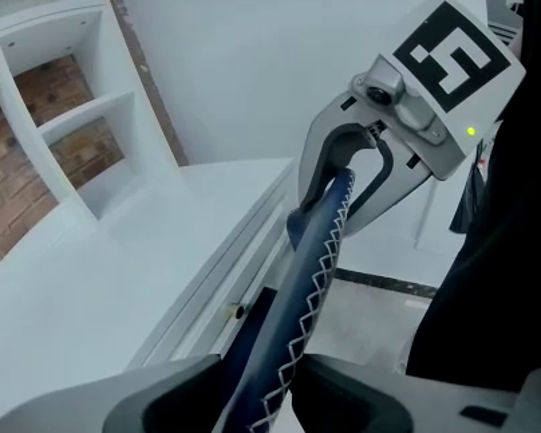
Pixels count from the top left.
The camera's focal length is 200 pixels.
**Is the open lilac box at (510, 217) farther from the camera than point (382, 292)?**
This image doesn't seem to have an open lilac box in it.

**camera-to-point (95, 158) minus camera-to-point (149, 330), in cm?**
approximately 43.1 cm

